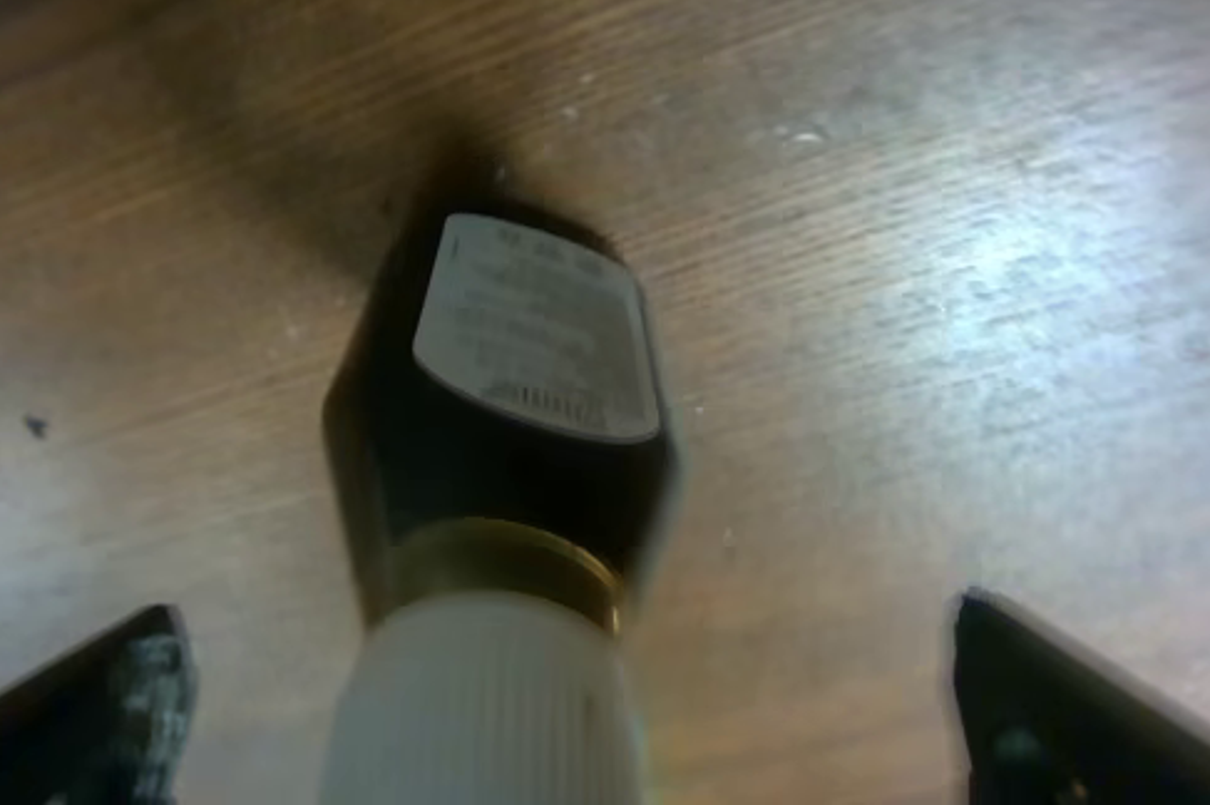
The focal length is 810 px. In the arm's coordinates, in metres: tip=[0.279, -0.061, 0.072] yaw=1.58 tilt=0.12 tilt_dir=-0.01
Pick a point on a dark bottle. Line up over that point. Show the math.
Dark bottle: at (498, 421)
Where the gripper would land: (540, 313)
Gap right in the picture: about -0.004 m
Gap up in the picture: about 0.022 m (measured in the arm's xy plane; from this camera angle, the point appears below the landing spot)
Picture right, in the arm's axes = (cos(yaw), sin(yaw)) = (cos(1.58), sin(1.58)) = (-0.009, 1.000)
Picture up, in the arm's axes = (-sin(yaw), cos(yaw)) = (-1.000, -0.009)
Move = gap right * picture right + gap up * picture up = -0.004 * (-0.009, 1.000) + 0.022 * (-1.000, -0.009) = (-0.022, -0.004) m
Target = tip + move = (0.279, -0.061) + (-0.022, -0.004) = (0.257, -0.065) m
Length of the move = sqrt((-0.022)^2 + (-0.004)^2) = 0.022 m
Lined up to begin with (within 0.02 m)? 0.022 >= 0.02, so no
